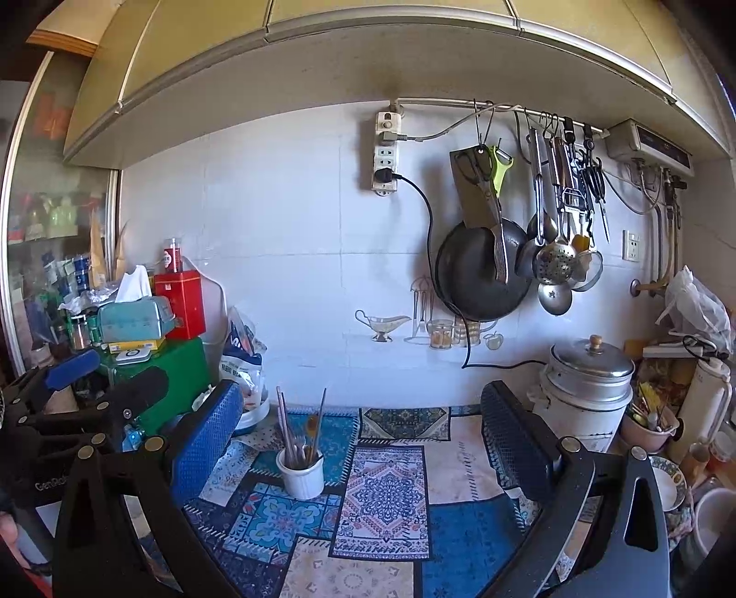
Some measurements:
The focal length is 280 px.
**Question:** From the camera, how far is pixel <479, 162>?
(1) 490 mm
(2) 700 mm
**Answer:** 1

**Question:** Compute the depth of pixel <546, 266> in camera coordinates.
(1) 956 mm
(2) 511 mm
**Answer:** 2

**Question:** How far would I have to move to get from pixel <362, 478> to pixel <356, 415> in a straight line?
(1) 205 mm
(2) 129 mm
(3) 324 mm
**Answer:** 1

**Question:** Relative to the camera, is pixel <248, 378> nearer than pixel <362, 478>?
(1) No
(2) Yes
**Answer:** 1

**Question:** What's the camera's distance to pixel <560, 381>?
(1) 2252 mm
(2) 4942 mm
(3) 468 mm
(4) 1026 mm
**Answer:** 3

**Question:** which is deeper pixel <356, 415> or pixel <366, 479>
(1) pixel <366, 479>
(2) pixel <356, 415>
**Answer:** 2

